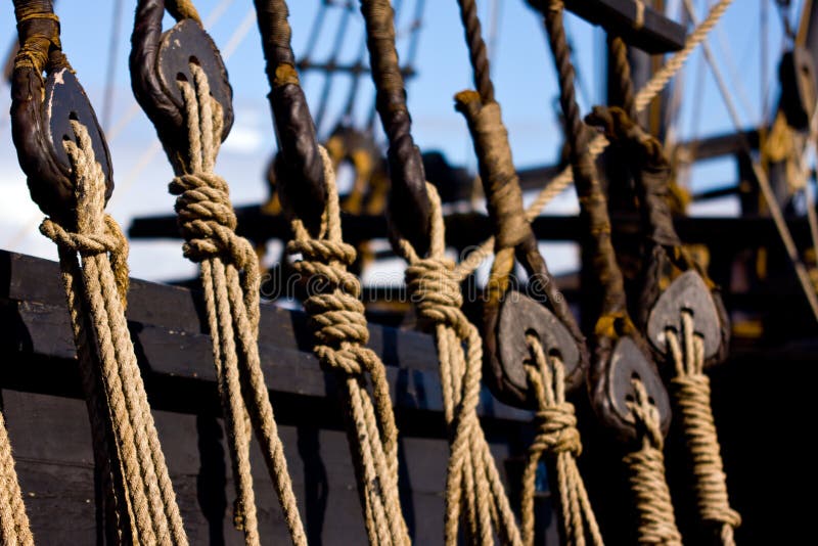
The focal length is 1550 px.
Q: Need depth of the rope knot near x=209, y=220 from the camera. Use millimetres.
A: Roughly 2059 millimetres
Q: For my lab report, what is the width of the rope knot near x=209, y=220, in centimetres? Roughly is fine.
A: Roughly 8 centimetres
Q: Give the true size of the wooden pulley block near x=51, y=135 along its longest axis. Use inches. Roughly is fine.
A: Roughly 7 inches
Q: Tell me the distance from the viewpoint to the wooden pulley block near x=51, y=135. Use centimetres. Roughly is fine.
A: Roughly 195 centimetres
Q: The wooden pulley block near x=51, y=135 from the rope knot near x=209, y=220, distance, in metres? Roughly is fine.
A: Roughly 0.24 metres
